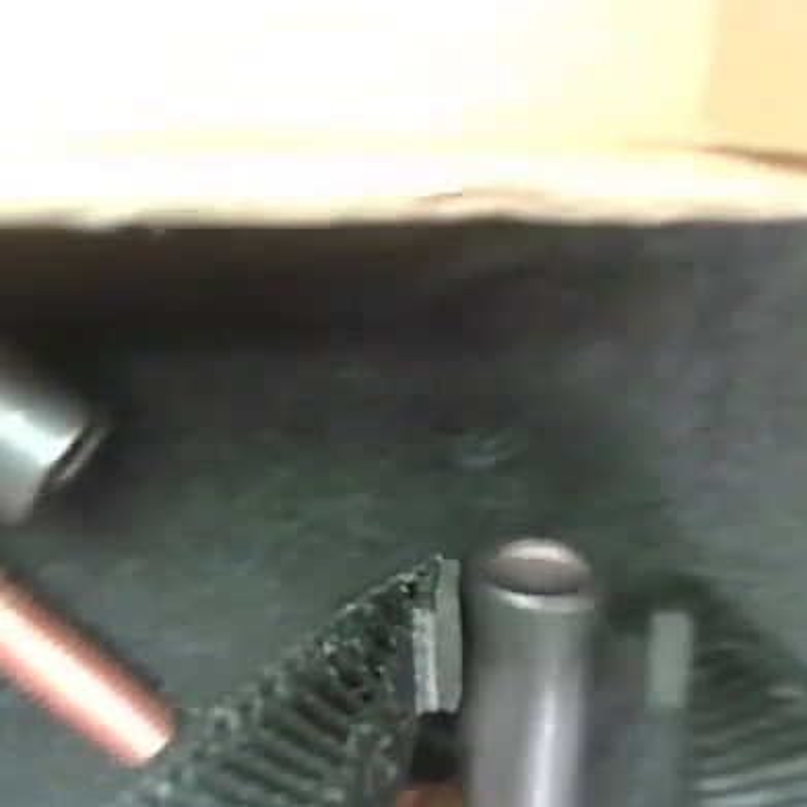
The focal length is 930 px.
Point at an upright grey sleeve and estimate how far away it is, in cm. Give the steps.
Position in the image: (527, 688)
Endpoints: (466, 689), (587, 693)
Size in the image = sqrt((587 - 466)**2 + (693 - 689)**2) = 121 px
Actual size ~ 1.5 cm
Distance from the camera = focal length * actual size / size in the image = 930 * 1.5 / 121 = 11.5 cm
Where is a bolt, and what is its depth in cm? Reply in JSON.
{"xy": [3, 622], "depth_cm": 11.5}
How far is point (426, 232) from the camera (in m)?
0.107
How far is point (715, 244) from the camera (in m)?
0.104
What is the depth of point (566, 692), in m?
0.112
